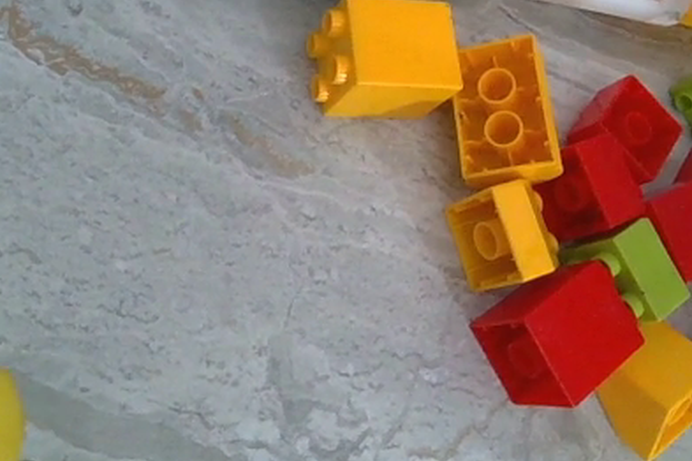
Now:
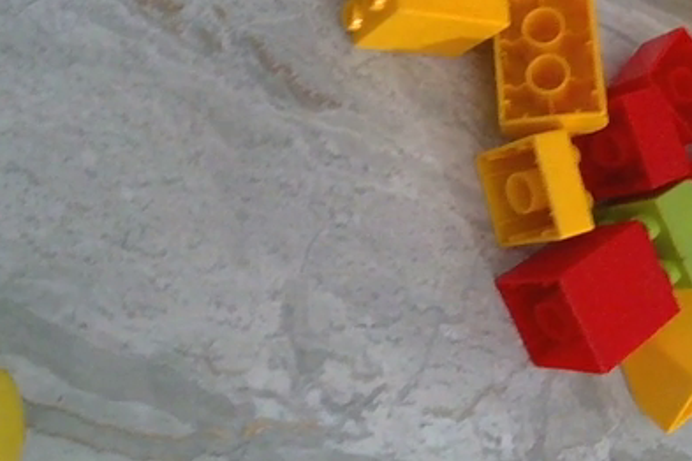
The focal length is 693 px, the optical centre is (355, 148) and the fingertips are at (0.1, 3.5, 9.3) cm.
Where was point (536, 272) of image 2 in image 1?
[506, 314]
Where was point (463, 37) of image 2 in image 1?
[423, 101]
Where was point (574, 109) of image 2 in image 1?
[530, 160]
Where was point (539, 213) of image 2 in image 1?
[504, 259]
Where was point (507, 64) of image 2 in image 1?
[467, 122]
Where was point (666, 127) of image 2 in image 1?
[619, 170]
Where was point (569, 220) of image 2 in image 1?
[529, 264]
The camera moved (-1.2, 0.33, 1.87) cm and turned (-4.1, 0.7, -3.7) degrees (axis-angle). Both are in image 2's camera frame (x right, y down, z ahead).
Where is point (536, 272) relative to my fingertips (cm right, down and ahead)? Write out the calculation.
In image 1: (506, 314)
Lens distortion: small
Corrected for the turn = (506, 314) rotated by (4.1, -0.7, 3.7) degrees = (486, 271)
Disparity in x = 486 - 536 = -50 px
Pixels from centre = 486 - 355 = 131 px
Depth = (focal length * move right - pixels from centre * move ahead) / disparity = (693 * (-1.2) - 131 * 1.87) / (-50) = (-831.6 - 244.97) / (-50) = -1076.57 / (-50) = 21.5 cm
Right of the camera = (x - centre x) * depth / focal length = (536 - 355) * 21.5 / 693 = 5.6 cm
Down from the camera = (y - centre y) * depth / focal length = (272 - 148) * 21.5 / 693 = 3.8 cm
From the fingertips = (right, down, depth) - fingertips = (5.6, 3.8, 21.5) - (0.1, 3.5, 9.3) = (5.5, 0.3, 12.2) cm
Would closing now pinch that exact spot? no
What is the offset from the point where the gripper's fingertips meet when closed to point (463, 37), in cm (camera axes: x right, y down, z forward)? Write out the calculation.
In image 1: (423, 101)
Lens distortion: small
Corrected for the turn = (423, 101) rotated by (4.1, -0.7, 3.7) degrees = (419, 55)
Disparity in x = 419 - 463 = -44 px
Pixels from centre = 419 - 355 = 64 px
Depth = (focal length * move right - pixels from centre * move ahead) / disparity = (693 * (-1.2) - 64 * 1.87) / (-44) = (-831.6 - 119.68) / (-44) = -951.28 / (-44) = 21.6 cm
Right of the camera = (x - centre x) * depth / focal length = (463 - 355) * 21.6 / 693 = 3.4 cm
Down from the camera = (y - centre y) * depth / focal length = (37 - 148) * 21.6 / 693 = -3.5 cm
From the fingertips = (right, down, depth) - fingertips = (3.4, -3.5, 21.6) - (0.1, 3.5, 9.3) = (3.3, -7.0, 12.3) cm
Would closing now pinch that exact spot? no
